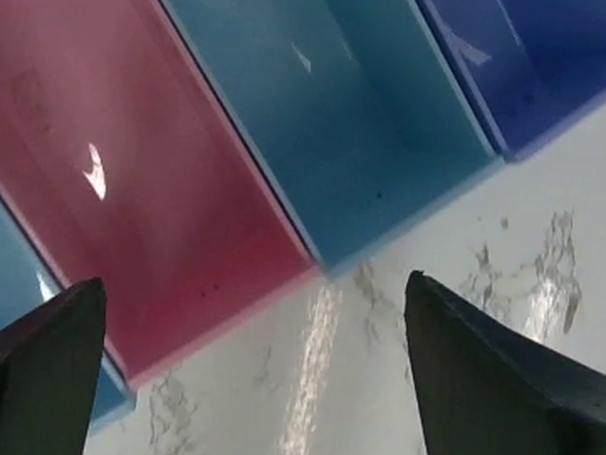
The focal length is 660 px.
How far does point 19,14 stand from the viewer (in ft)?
0.844

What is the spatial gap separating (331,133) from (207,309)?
0.346ft

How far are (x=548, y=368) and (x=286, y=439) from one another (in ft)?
0.779

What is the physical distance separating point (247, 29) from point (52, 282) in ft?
0.453

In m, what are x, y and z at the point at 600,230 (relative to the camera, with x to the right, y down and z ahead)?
(0.148, 0.002, 0.338)

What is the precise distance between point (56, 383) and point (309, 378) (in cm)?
21.0

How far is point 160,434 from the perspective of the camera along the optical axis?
29.9 centimetres

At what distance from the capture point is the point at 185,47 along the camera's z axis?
0.206 metres

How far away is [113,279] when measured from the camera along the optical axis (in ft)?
0.922

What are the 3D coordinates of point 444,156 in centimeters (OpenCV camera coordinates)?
(5.4, -2.7, 26.0)

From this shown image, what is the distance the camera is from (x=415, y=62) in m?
0.244

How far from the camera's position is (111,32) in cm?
26.7

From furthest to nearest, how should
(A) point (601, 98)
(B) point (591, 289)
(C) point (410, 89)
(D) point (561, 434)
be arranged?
(B) point (591, 289) > (C) point (410, 89) > (A) point (601, 98) > (D) point (561, 434)

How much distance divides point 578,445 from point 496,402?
2.4 cm

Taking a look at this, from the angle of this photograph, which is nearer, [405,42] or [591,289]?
[405,42]

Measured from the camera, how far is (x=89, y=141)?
272 millimetres

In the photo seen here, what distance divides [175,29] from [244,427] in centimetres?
18.8

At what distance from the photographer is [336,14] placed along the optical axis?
285 mm

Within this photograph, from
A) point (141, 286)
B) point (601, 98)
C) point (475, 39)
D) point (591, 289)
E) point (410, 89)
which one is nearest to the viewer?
point (601, 98)

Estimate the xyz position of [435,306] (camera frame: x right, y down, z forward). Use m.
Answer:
(0.025, 0.015, 0.127)

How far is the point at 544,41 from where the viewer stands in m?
0.294

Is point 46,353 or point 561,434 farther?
point 46,353

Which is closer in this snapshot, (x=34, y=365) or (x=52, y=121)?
(x=34, y=365)
